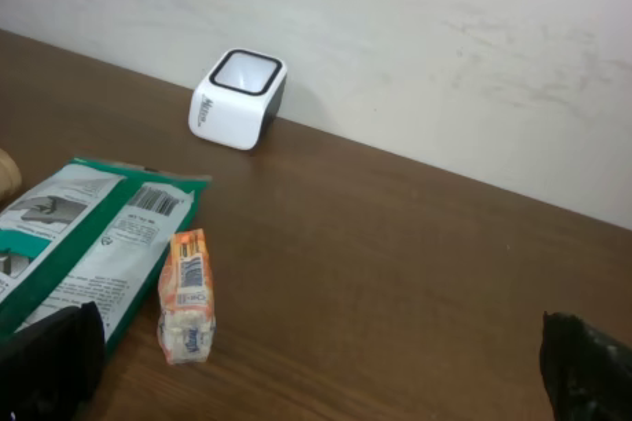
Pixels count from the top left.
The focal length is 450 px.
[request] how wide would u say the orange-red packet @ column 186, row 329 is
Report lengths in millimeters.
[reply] I'd put it at 31mm.
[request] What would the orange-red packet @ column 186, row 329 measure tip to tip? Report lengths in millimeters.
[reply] Somewhere around 82mm.
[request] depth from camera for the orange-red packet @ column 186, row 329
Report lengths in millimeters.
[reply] I'd say 261mm.
